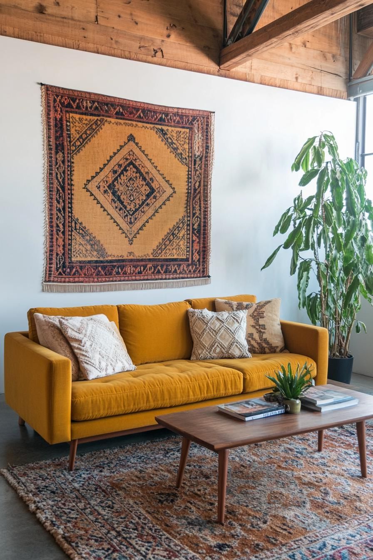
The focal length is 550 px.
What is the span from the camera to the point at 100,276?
432 cm

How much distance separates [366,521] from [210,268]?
2884 mm

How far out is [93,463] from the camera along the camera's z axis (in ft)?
9.53

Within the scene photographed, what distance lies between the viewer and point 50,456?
300cm

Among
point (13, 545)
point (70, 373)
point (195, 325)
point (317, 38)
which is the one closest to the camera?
point (13, 545)

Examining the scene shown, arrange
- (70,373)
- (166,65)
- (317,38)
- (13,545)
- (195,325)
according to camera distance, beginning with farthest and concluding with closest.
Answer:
(317,38) > (166,65) > (195,325) > (70,373) > (13,545)

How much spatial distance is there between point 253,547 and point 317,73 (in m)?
4.71

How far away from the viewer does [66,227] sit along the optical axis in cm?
415

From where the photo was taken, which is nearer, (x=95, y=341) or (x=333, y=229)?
(x=95, y=341)

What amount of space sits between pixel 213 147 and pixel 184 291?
1294 mm

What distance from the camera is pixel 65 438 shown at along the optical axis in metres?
2.82

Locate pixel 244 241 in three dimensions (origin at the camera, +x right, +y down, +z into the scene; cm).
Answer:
(54, -36, 510)

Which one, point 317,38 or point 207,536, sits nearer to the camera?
point 207,536

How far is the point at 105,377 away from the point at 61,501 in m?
0.88

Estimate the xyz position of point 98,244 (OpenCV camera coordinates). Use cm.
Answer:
(-69, -27, 429)

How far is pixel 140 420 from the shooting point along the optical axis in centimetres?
309

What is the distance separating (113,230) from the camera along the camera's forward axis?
436cm

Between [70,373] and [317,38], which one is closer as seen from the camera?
[70,373]

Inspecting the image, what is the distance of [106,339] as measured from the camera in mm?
3324

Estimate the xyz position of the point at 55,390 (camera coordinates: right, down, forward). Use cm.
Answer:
(-66, 55, 276)

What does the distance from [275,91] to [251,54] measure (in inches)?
26.9

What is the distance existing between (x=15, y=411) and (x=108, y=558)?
187 cm

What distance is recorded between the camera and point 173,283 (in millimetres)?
4703
